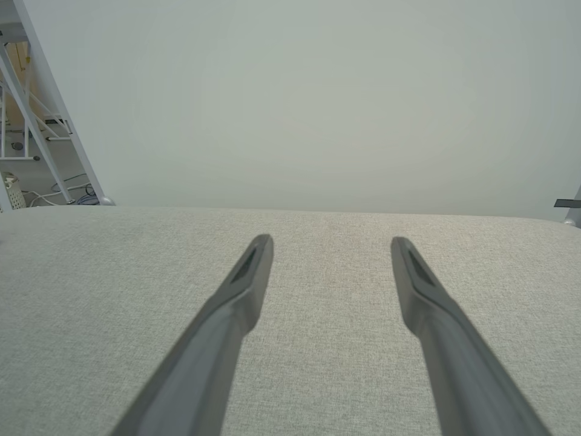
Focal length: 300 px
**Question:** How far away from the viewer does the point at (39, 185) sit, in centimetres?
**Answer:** 170.8cm

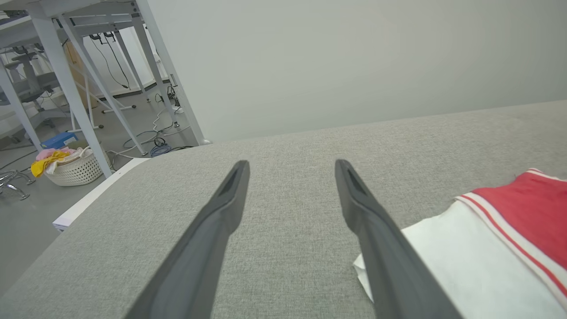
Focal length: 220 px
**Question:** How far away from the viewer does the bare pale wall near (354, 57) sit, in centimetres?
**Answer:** 51.9cm

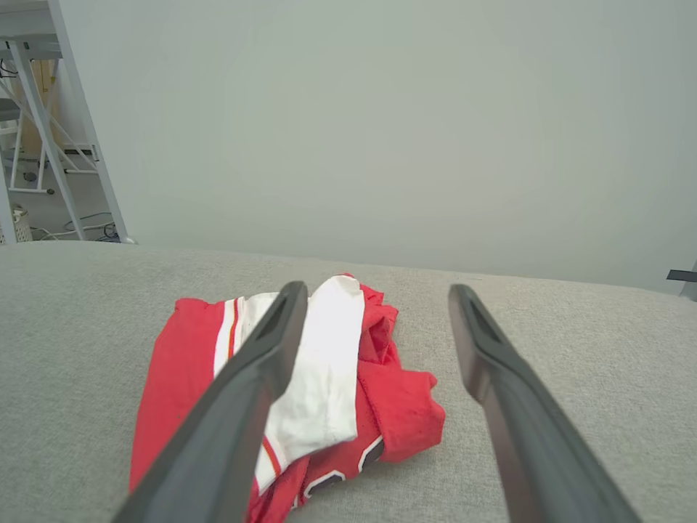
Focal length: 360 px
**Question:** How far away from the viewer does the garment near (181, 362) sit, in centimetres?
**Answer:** 25.0cm

